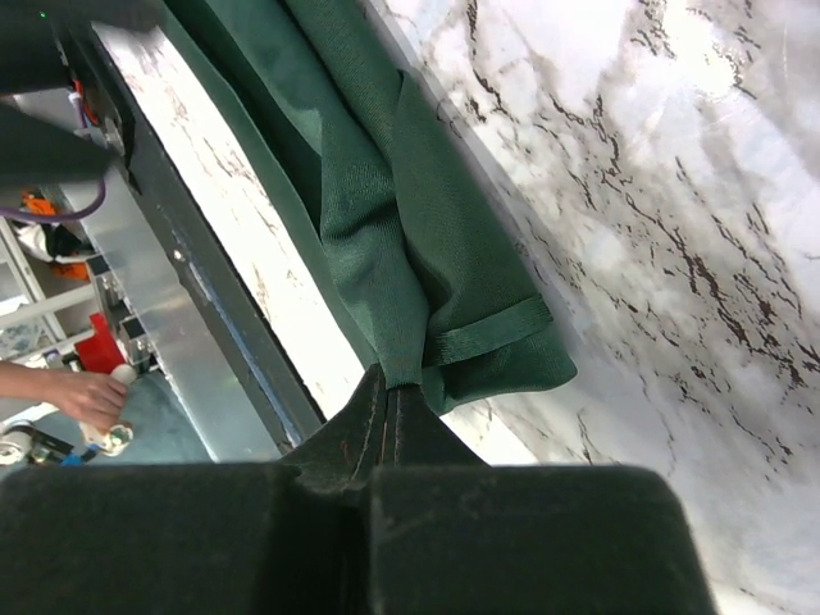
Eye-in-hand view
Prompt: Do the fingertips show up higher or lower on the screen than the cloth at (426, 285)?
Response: lower

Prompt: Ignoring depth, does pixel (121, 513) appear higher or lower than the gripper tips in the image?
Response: lower

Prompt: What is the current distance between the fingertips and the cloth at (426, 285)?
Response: 0.031 m

